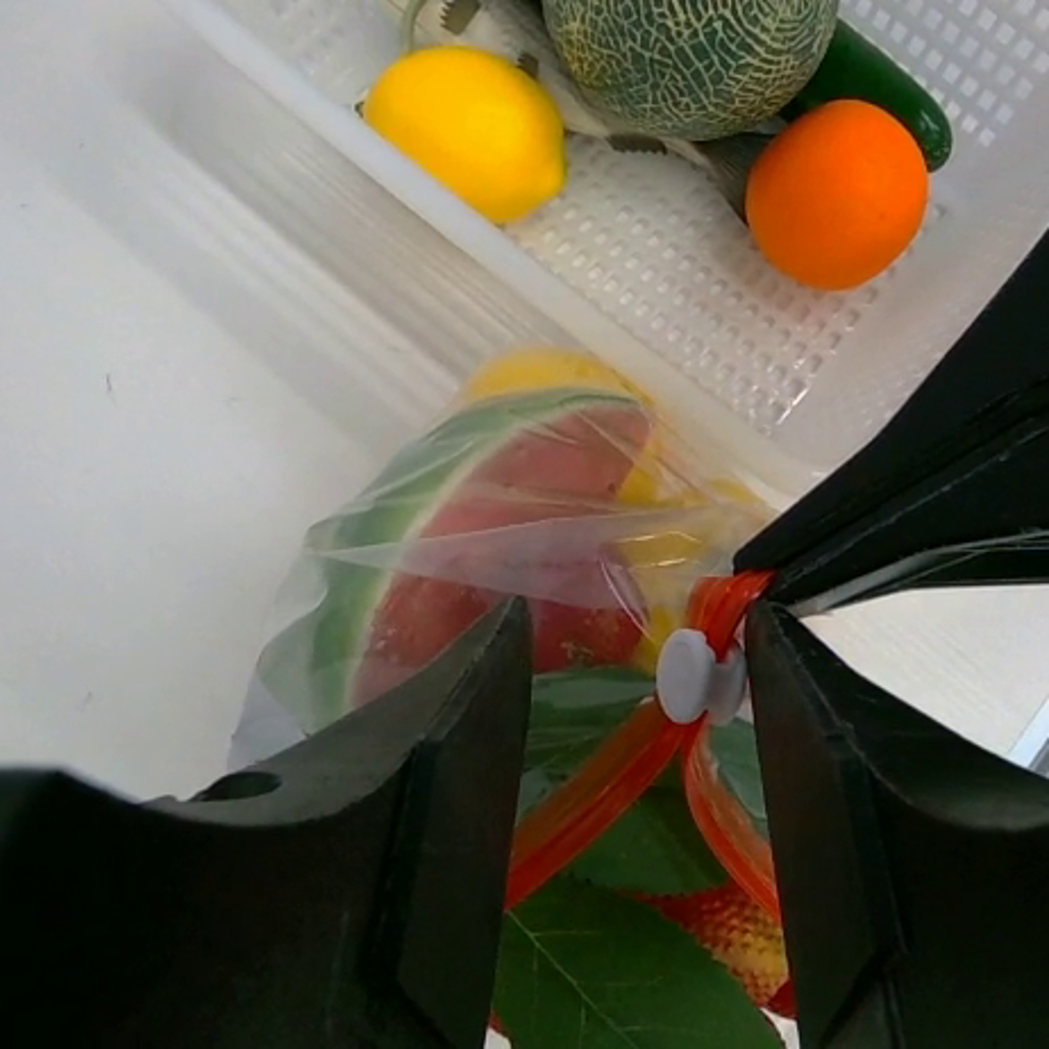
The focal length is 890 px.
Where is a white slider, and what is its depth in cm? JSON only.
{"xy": [700, 675], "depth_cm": 15.2}
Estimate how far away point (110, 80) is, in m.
0.41
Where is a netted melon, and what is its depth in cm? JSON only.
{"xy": [689, 28], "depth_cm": 31.7}
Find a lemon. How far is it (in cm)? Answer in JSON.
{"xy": [468, 123], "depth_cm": 35.0}
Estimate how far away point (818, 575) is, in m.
0.14
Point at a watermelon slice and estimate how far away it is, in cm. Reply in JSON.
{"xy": [473, 527], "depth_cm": 20.2}
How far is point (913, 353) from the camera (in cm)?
39.5
